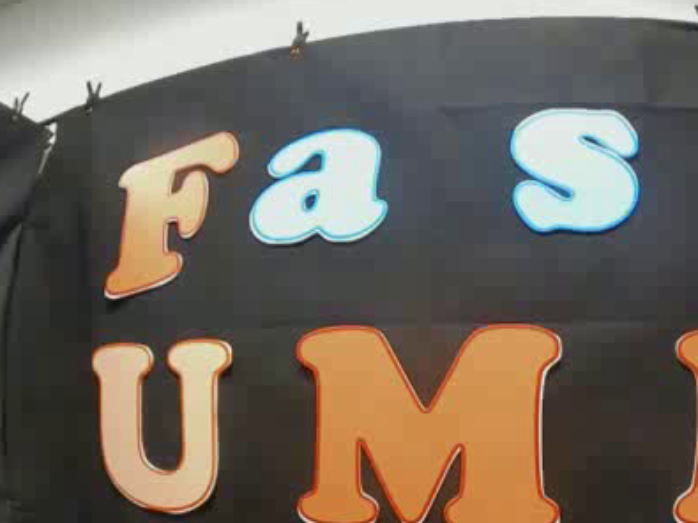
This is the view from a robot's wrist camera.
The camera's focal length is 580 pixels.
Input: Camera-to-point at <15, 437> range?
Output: around 115.7 cm
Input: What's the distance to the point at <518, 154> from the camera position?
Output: around 95.8 cm
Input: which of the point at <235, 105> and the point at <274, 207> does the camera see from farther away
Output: the point at <235, 105>
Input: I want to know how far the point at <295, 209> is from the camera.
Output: around 106.4 cm
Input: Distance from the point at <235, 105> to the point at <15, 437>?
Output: around 98.4 cm
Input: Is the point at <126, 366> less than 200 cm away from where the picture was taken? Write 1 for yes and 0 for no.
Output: 1
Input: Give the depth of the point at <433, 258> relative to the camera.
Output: around 92.8 cm
